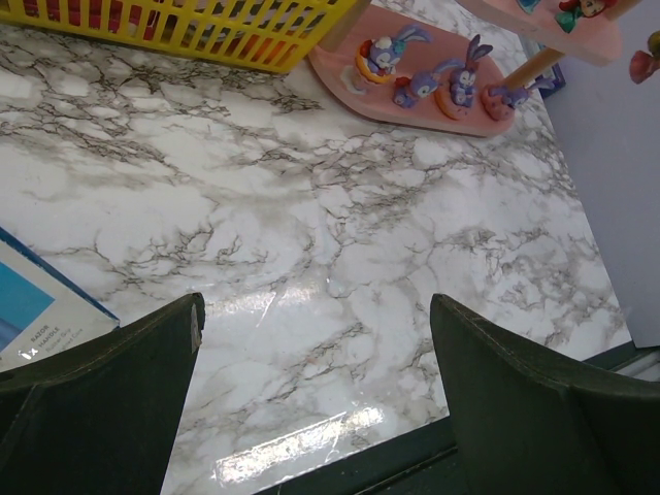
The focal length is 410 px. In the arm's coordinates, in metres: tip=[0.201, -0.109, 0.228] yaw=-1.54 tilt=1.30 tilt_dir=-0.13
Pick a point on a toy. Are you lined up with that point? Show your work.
Toy: pixel (645, 64)
Going straight down, the gripper lands at: (188, 363)
Error right in the image ≈ 0.332 m
Error up in the image ≈ 0.270 m
Image right, in the arm's axes = (cos(yaw), sin(yaw)) = (cos(-1.54), sin(-1.54)) = (0.031, -1.000)
Image up, in the arm's axes = (-sin(yaw), cos(yaw)) = (1.000, 0.031)
Move = error right · image right + error up · image up = 0.332 · (0.031, -1.000) + 0.270 · (1.000, 0.031) = (0.280, -0.324) m
New position = tip + move = (0.201, -0.109) + (0.280, -0.324) = (0.481, -0.433) m
Length of the move = √(0.280² + (-0.324)²) = 0.428 m
Lined up (within 0.02 m)? 0.428 ≥ 0.02, so no
